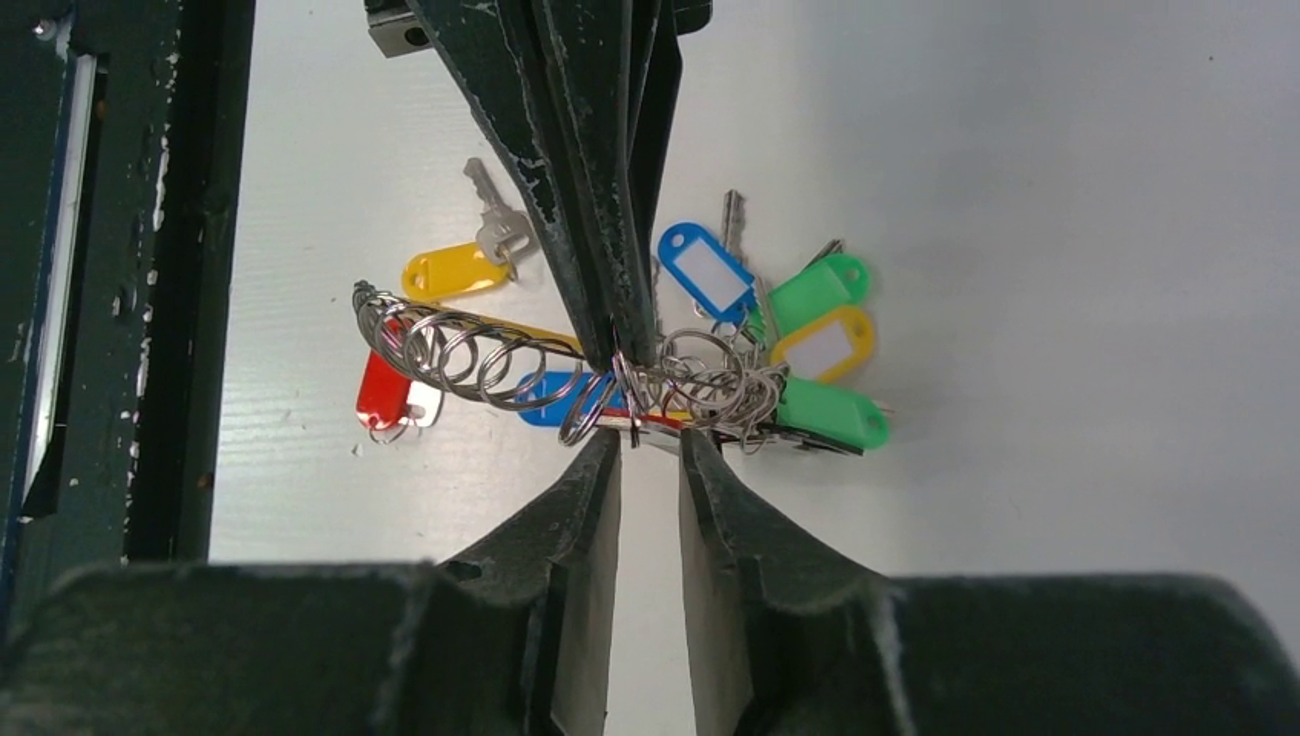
Counting the red tag at 385,414 and the blue tag at 710,275, how many lie further left in the image than the blue tag at 710,275: one or none? one
Which way should I push the yellow-tagged key at 828,345 to get it closer to the red tag at 385,414: right or left, from the camera's view? left
